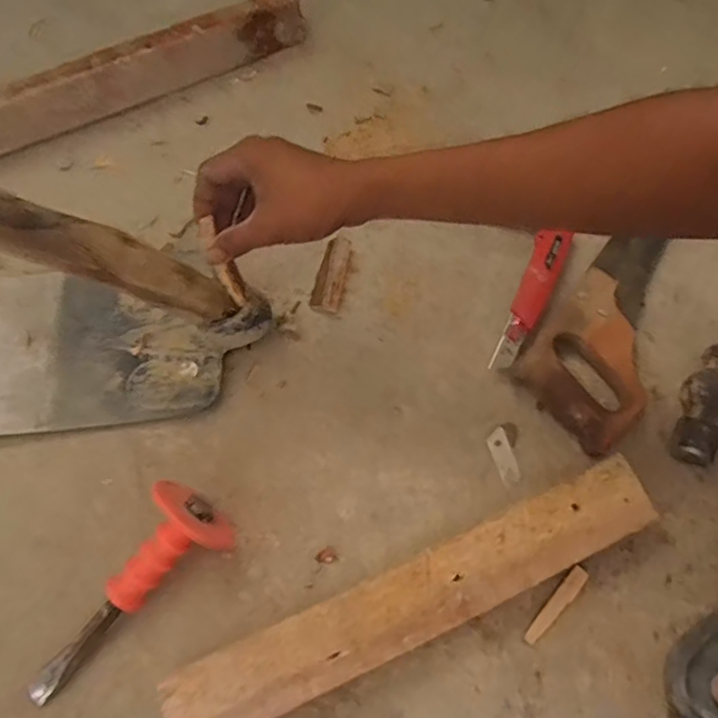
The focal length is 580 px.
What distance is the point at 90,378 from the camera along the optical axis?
55.2 cm

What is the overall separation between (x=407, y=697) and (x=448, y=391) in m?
0.258

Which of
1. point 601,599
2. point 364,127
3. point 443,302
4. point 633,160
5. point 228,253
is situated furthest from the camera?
point 364,127

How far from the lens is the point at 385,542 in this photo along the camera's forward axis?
504mm

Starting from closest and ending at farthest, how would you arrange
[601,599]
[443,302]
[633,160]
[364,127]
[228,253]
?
[633,160] → [228,253] → [601,599] → [443,302] → [364,127]

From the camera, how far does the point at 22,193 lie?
2.048ft

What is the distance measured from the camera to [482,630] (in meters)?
0.474

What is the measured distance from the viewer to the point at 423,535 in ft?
1.663

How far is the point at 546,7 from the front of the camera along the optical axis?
688 mm

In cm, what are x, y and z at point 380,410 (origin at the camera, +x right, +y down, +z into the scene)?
(2.0, 4.8, 54.1)

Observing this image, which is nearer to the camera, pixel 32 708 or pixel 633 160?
pixel 633 160

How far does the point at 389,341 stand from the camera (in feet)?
1.851

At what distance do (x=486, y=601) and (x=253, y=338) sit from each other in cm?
30.5

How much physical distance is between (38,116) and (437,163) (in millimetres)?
490

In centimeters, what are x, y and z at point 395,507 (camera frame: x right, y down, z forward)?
(3.2, 13.0, 50.9)

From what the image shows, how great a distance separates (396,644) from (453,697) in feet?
0.236

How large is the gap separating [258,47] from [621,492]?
23.56 inches

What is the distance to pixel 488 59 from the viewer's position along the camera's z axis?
2.177ft

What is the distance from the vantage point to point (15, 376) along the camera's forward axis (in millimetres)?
551

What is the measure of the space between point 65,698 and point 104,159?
20.86 inches

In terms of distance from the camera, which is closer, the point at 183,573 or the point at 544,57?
the point at 183,573

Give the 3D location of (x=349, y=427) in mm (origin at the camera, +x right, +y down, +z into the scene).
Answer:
(-9, 64, 536)

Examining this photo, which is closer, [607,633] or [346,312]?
[607,633]
